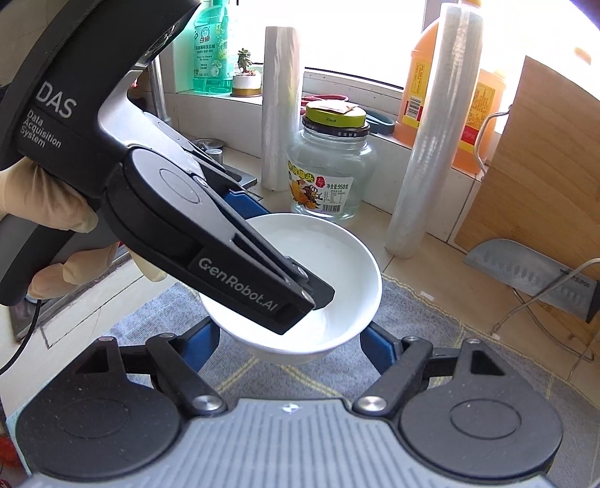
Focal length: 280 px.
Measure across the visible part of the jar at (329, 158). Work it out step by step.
Physical span ≈ 10.7 cm
Edges: (287, 149), (374, 169)
Span in pixels = √((374 − 287)² + (169 − 149)²) = 89 px
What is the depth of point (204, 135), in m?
0.569
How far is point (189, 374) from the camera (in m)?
0.070
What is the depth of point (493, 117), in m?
0.216
